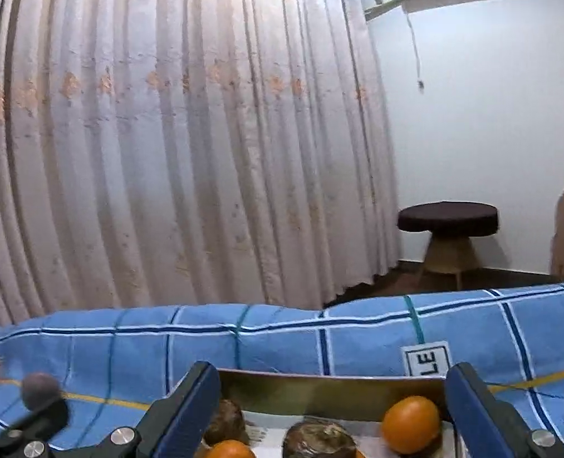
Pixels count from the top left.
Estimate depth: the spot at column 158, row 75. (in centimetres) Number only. 116.1
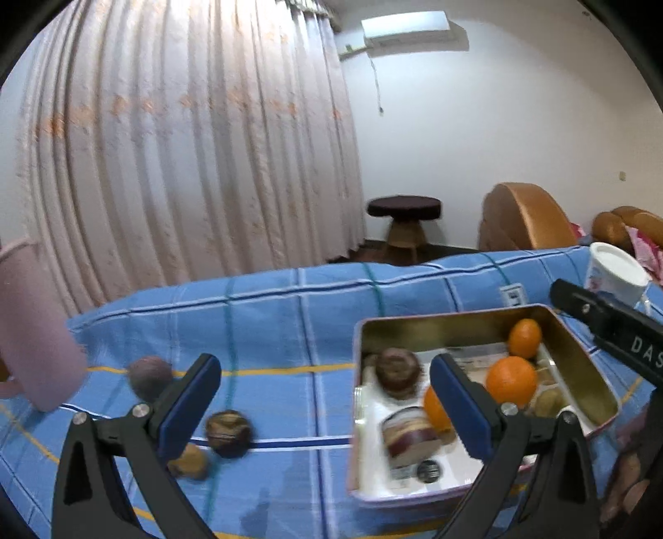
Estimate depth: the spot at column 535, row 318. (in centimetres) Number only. 18.8
